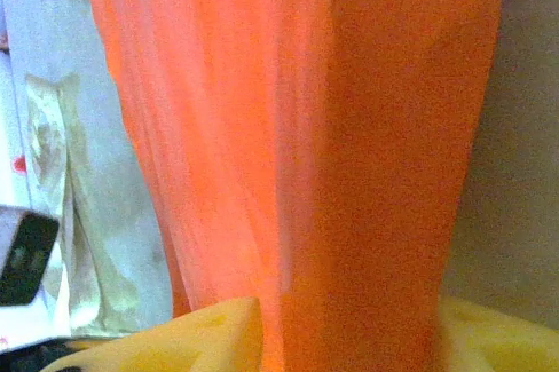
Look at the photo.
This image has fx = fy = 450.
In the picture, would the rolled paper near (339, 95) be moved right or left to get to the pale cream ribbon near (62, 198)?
left
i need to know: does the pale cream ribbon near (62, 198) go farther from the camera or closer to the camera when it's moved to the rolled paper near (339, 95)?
closer
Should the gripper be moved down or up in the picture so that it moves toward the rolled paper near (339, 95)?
up
